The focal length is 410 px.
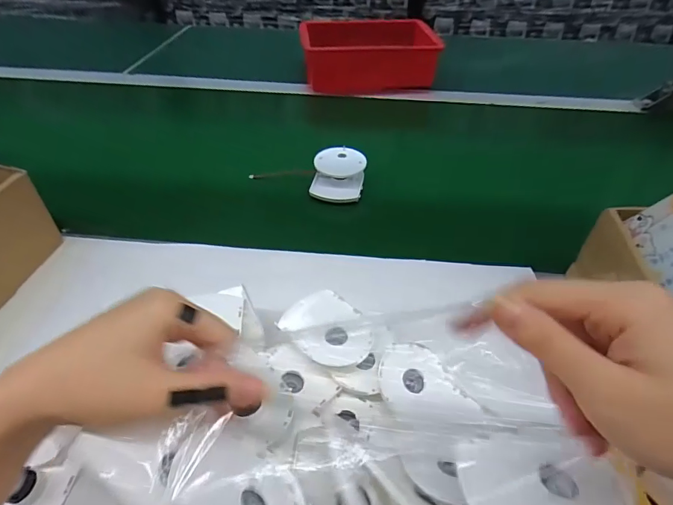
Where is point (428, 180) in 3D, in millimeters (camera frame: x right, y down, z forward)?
(172, -135, 777)

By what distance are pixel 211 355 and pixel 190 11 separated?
2.383 metres

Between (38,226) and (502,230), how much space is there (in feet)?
2.166

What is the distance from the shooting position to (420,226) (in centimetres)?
78.6

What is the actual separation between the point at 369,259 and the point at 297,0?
6.543 feet

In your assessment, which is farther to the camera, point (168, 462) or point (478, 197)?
point (478, 197)

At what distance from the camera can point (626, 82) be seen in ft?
3.084

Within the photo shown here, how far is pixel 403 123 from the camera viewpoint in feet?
2.530

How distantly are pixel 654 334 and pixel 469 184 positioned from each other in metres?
0.641

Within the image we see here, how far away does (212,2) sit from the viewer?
6.728 feet

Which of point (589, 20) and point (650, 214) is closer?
point (650, 214)

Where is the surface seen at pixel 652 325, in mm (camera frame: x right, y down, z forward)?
(107, 25, 140)

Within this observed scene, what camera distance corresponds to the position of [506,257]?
71.0 cm

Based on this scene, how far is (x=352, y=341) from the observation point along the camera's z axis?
12.73 inches

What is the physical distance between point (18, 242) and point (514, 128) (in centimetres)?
71.9

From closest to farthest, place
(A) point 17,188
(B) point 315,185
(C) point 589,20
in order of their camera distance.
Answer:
(A) point 17,188 < (B) point 315,185 < (C) point 589,20

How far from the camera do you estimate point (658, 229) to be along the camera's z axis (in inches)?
12.60

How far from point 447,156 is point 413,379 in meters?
0.539

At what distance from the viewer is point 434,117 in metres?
0.757

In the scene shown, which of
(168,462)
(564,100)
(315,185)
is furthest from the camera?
(564,100)

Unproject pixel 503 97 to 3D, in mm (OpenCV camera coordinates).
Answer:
(299, -276, 739)

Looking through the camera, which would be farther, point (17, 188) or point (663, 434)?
point (17, 188)

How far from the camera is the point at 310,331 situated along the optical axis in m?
0.328
